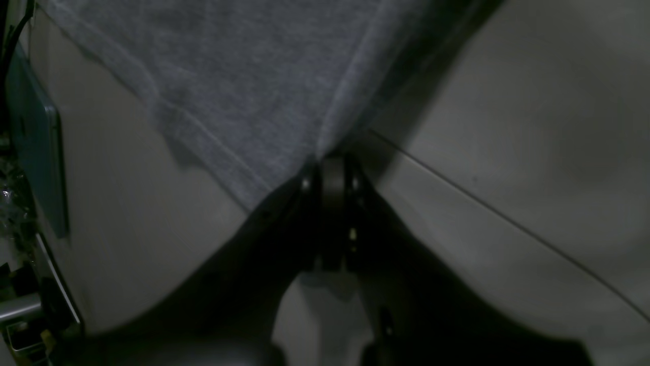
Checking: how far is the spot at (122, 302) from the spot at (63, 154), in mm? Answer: 180
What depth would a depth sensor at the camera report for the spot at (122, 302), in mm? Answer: 306
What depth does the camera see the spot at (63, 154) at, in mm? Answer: 309
